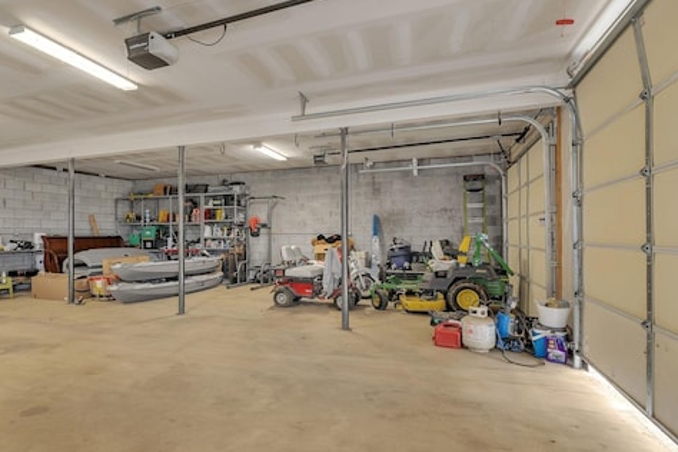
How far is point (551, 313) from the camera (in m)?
3.835
